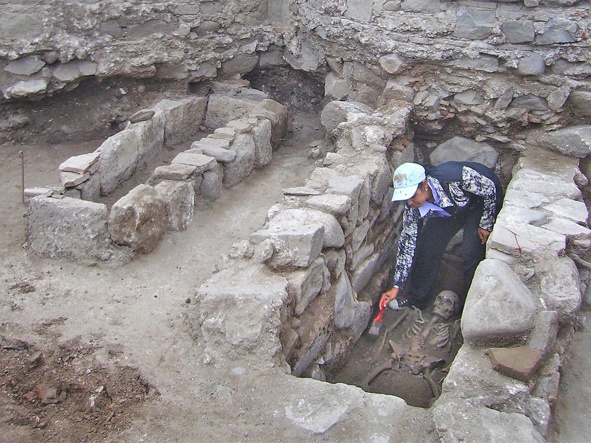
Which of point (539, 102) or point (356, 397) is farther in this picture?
point (539, 102)

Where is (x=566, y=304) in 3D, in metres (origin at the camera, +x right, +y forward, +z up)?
(1.71, 3.69, -0.52)

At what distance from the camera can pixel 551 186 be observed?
4871 millimetres

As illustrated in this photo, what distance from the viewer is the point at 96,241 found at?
4.29m

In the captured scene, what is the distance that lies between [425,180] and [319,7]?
286cm

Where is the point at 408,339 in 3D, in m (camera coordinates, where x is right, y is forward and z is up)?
(0.96, 4.93, -1.00)

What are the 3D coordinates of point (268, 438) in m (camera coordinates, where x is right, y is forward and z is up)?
(-0.14, 2.98, -1.10)

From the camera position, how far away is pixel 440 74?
588 cm

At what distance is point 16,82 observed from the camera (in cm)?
579

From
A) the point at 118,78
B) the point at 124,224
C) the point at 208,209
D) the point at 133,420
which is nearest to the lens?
the point at 133,420

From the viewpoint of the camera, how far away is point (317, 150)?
6.27 meters

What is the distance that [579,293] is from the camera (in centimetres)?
373

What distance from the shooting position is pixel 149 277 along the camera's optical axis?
14.0ft

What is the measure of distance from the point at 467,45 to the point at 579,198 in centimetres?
185

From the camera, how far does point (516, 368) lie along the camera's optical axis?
3160 mm

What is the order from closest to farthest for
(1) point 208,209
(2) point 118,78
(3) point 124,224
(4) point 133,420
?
(4) point 133,420
(3) point 124,224
(1) point 208,209
(2) point 118,78

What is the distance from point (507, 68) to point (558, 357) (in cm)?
314

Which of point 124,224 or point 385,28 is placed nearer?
point 124,224

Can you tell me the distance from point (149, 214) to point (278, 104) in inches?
106

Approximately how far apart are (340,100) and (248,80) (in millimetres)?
1492

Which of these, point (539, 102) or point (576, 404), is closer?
point (576, 404)

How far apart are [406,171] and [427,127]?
1.69 metres

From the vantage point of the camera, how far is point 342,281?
4.49 meters
